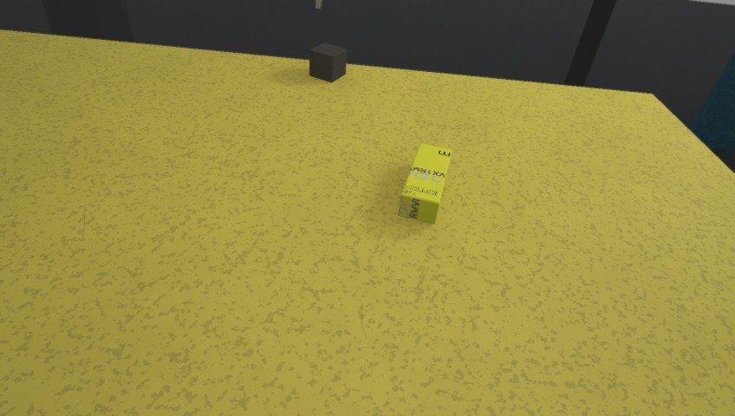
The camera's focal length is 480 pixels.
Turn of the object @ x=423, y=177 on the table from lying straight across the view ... 75°
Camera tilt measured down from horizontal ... 38°
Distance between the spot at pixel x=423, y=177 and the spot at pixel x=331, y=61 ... 7 in
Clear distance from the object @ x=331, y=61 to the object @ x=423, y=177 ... 6 in
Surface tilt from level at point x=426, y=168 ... 0°
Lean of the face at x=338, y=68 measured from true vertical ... 0°
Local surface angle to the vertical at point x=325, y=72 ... 0°
